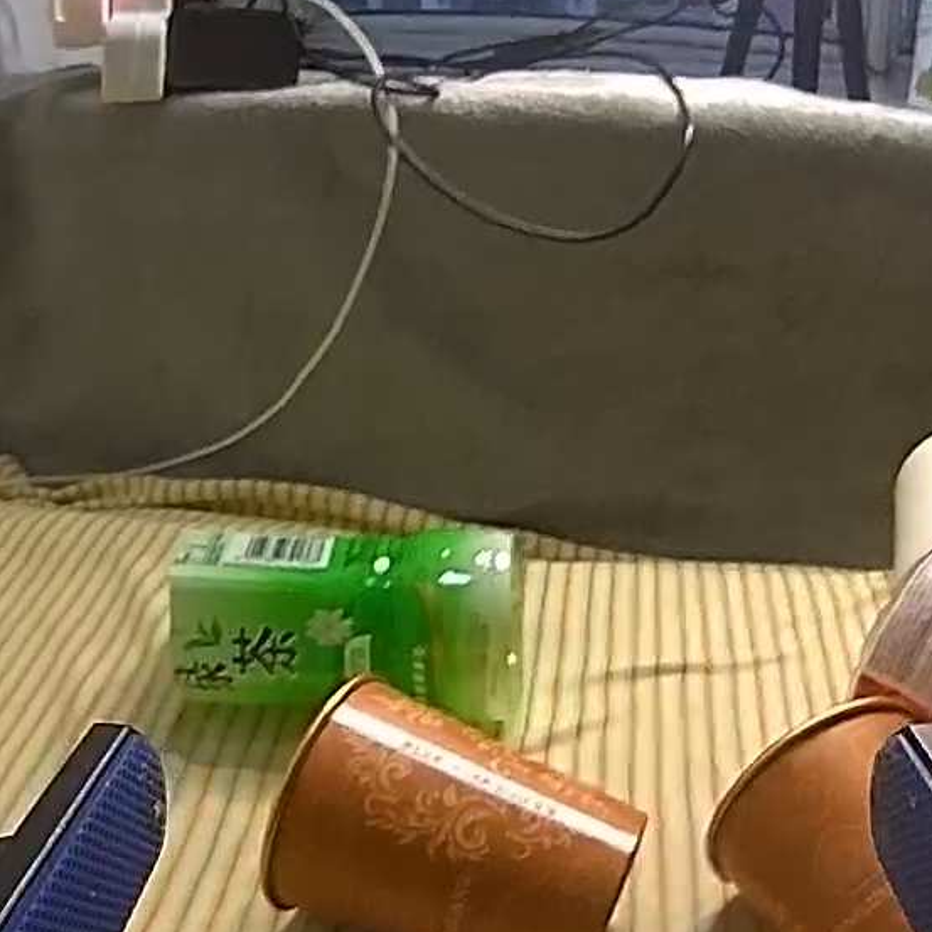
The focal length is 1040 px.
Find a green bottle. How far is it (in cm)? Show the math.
Pixel: (280, 615)
Edges: (170, 626), (520, 632)
Size in pixels = sqrt((520 - 170)^2 + (632 - 626)^2) = 350 px
True size: about 11.5 cm
Distance = focal length * true size / size in pixels = 1040 * 11.5 / 350 = 34.2 cm
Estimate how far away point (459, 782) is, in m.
0.243
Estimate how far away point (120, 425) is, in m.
0.509
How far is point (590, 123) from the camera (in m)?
0.443
